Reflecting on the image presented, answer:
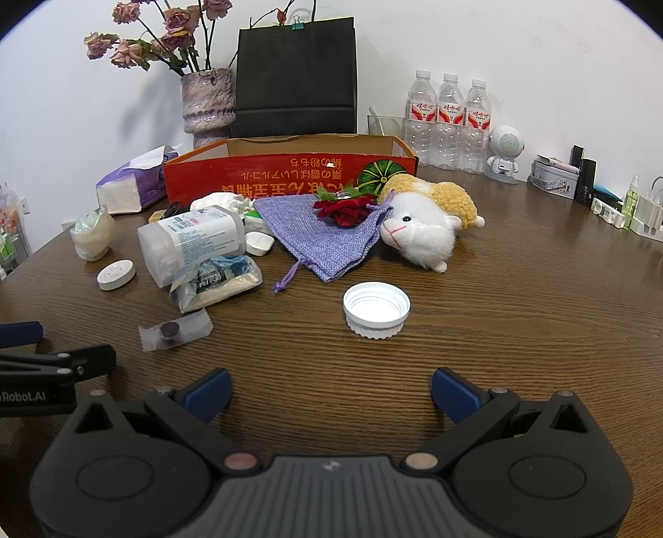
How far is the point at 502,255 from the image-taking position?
0.281 meters

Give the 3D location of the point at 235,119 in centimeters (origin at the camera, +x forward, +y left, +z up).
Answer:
(56.5, 21.2, 39.1)

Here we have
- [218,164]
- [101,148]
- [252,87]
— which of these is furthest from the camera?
[101,148]

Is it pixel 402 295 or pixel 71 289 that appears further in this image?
pixel 71 289

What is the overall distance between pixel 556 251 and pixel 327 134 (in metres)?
0.429

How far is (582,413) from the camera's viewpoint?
0.062 meters

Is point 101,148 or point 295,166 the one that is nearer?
point 295,166

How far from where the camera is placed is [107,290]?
0.231m

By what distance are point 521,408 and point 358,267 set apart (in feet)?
0.634

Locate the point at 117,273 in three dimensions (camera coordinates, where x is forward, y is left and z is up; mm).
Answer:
(240, 204, 24)

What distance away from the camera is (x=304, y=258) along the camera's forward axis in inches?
9.62

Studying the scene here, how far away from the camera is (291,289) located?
23.2cm

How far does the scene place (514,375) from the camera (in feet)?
0.524

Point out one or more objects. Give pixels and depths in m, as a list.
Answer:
- white cap (376, 310): 0.190 m

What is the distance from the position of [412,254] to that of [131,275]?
10.04 inches

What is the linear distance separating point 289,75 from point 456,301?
0.572 meters

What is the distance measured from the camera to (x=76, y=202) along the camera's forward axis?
0.881m

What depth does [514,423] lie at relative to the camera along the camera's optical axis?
75 millimetres
